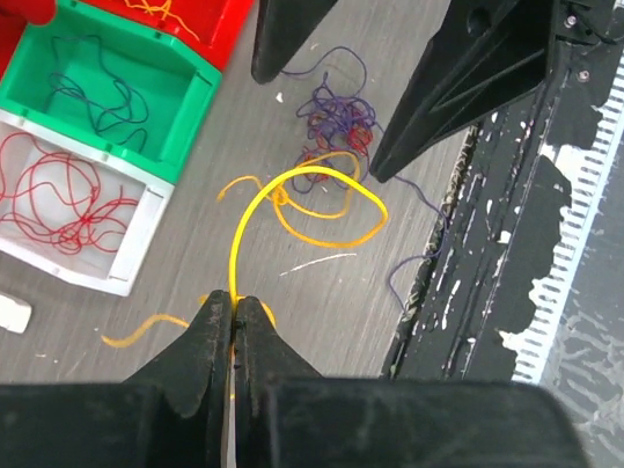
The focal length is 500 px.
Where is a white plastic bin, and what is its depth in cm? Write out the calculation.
Location: (96, 270)
Edge pixels: (31, 264), (82, 144)
Span in pixels = √((82 - 31)² + (264 - 144)²) = 130 px
Real span ≈ 12.0 cm
Distance = focal length · real span / span in pixels = 500 · 12.0 / 130 = 46.2 cm
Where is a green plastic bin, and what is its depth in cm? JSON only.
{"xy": [107, 80], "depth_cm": 53.6}
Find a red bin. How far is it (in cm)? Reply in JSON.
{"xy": [212, 4], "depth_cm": 53.0}
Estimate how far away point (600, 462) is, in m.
0.469
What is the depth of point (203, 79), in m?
0.486
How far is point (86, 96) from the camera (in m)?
0.537
